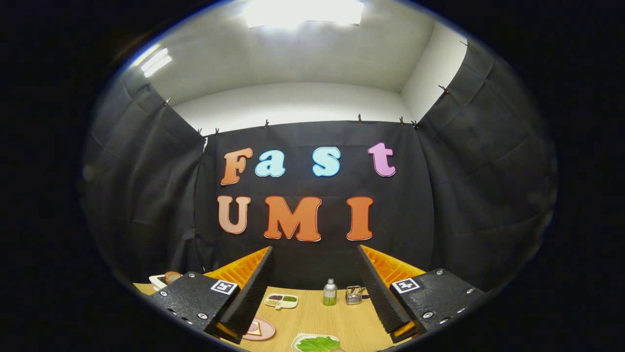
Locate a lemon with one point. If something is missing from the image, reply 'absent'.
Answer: absent
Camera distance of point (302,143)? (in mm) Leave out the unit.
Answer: 1117
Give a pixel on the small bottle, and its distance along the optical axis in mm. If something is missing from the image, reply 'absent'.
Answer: (330,293), 526 millimeters
